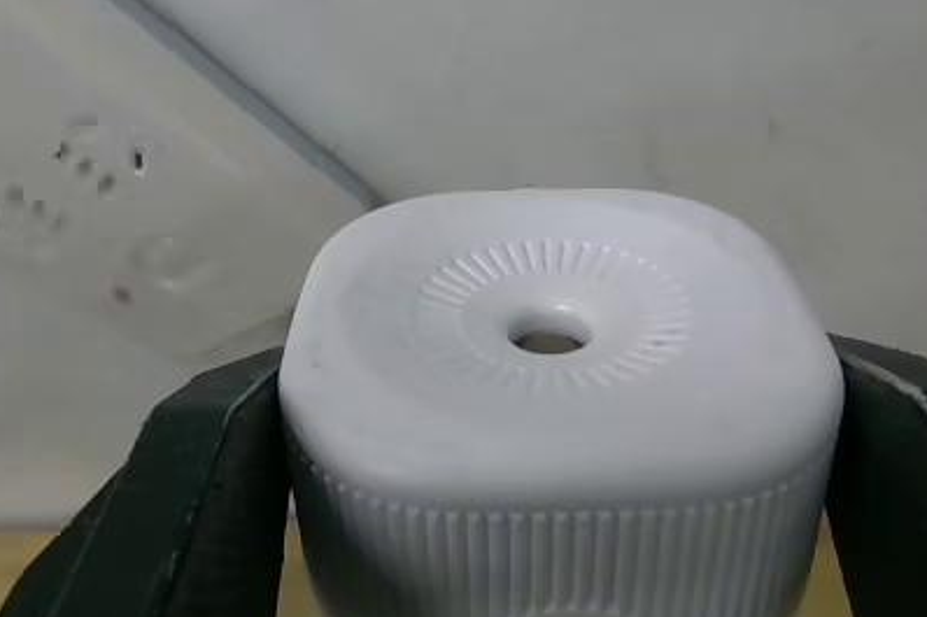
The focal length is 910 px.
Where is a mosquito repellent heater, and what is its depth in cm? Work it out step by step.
Pixel: (560, 396)
Edges: (294, 478), (825, 478)
Size in the image = 825 - 294 = 531 px
Physical size ≈ 4.8 cm
Distance = focal length * physical size / size in the image = 910 * 4.8 / 531 = 8.2 cm
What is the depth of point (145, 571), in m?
0.062
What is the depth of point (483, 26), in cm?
22.2
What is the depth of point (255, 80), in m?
0.245
